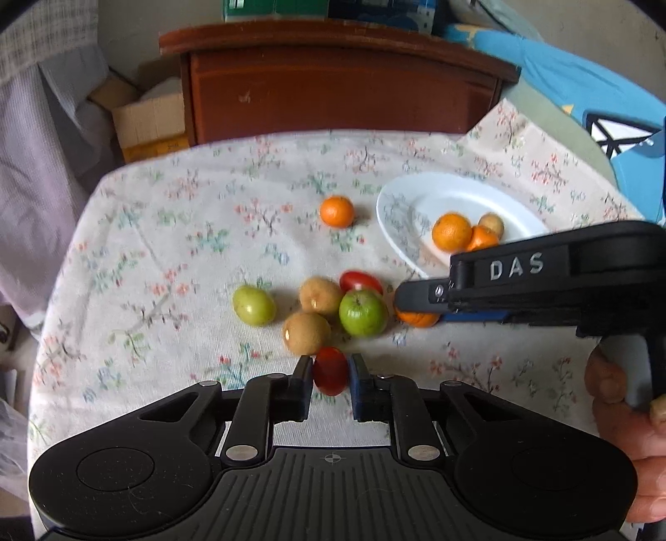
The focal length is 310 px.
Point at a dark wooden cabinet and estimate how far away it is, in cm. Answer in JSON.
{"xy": [341, 87], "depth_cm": 32.7}
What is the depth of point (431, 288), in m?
0.154
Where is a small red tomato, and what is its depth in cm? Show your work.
Pixel: (330, 371)
Endpoints: (331, 346), (331, 396)
Span in pixels = 396 - 346 = 50 px
Actual span: about 2.4 cm
Depth = focal length * actual span / span in pixels = 310 * 2.4 / 50 = 14.9 cm
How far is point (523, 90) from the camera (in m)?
0.339
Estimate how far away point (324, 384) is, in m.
0.140
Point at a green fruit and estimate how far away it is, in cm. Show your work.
Pixel: (254, 304)
Endpoints: (245, 323), (262, 289)
Span in pixels = sqrt((262 - 245)^2 + (323 - 289)^2) = 38 px
Actual span: about 2.4 cm
Depth = focal length * actual span / span in pixels = 310 * 2.4 / 38 = 19.6 cm
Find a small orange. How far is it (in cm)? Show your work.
Pixel: (337, 211)
Endpoints: (319, 212), (355, 212)
Span in pixels = 355 - 319 = 36 px
Actual span: about 3.0 cm
Depth = focal length * actual span / span in pixels = 310 * 3.0 / 36 = 25.8 cm
